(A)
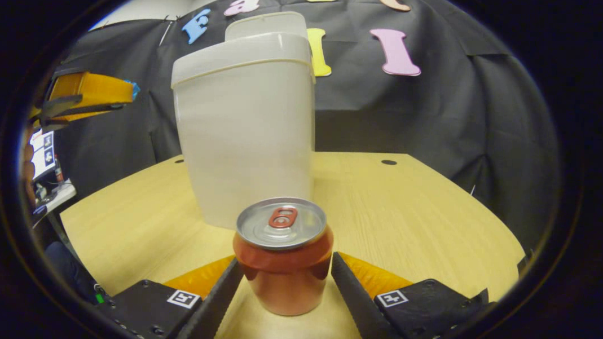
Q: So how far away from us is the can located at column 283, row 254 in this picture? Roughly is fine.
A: 90 mm
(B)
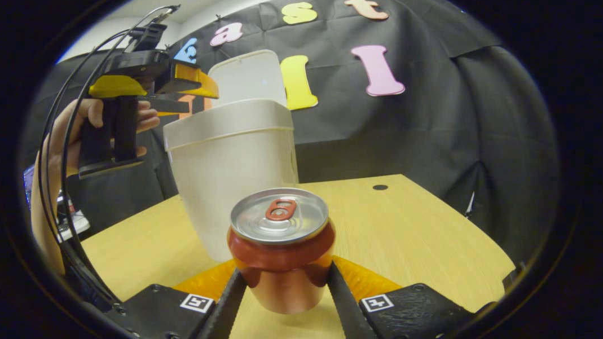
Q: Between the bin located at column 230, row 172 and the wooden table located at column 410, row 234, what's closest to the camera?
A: the bin
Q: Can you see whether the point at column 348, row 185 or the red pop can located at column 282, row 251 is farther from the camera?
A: the point at column 348, row 185
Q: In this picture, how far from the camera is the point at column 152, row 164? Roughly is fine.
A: 871 mm
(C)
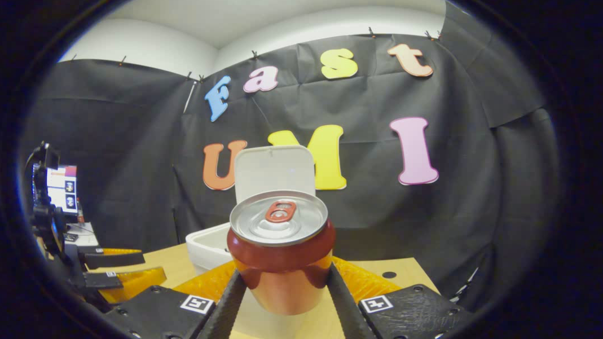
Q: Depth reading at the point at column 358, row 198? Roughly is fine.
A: 647 mm
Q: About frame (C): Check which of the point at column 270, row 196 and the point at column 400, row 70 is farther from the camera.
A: the point at column 400, row 70
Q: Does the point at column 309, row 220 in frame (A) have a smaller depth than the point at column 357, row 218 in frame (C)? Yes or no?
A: yes
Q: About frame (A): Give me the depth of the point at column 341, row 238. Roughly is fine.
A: 226 mm
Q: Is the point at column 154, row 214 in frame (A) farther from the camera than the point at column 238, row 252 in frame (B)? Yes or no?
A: yes
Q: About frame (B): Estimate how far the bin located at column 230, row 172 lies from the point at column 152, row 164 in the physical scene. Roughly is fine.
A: 1084 mm
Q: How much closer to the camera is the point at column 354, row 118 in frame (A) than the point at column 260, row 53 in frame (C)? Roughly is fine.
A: 431 mm
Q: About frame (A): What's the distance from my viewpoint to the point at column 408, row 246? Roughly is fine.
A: 189 mm
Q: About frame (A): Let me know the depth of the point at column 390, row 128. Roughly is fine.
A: 640 mm
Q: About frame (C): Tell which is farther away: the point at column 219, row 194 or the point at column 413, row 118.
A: the point at column 219, row 194
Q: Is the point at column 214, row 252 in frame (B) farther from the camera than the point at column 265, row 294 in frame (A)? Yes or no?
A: yes
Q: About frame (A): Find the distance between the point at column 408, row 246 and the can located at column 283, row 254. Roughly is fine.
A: 195 mm
